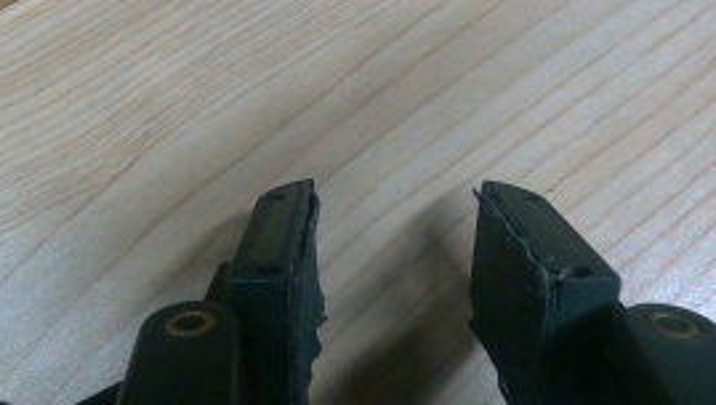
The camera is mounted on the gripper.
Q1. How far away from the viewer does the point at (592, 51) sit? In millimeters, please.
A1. 129mm

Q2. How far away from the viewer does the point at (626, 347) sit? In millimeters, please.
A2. 67mm

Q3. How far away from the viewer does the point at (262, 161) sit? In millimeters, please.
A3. 117mm

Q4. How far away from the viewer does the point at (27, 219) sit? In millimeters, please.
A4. 110mm

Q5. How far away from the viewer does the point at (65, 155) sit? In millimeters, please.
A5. 115mm

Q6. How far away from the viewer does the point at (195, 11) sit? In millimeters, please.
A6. 129mm

